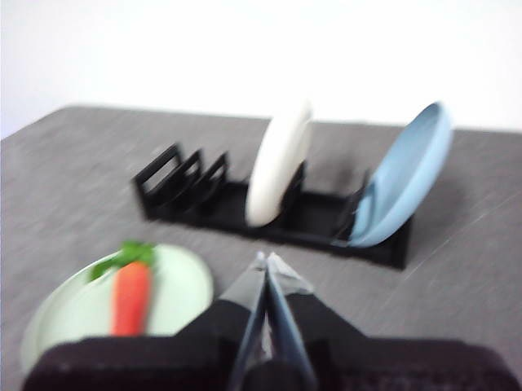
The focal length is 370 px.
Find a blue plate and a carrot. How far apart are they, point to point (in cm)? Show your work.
Blue plate: at (379, 220), depth ≈ 41.2 cm
Carrot: at (131, 292), depth ≈ 42.2 cm
Offset across the image ≈ 29.3 cm
Depth offset = 42.2 - 41.2 = 1.0 cm
Distance = √(offset across the image² + depth offset²) = √(29.3² + 1.0²) = 29.3 cm
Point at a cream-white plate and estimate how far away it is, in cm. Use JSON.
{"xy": [75, 313], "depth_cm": 44.7}
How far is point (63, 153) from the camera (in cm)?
79.5
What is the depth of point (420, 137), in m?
0.470
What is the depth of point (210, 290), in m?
0.460
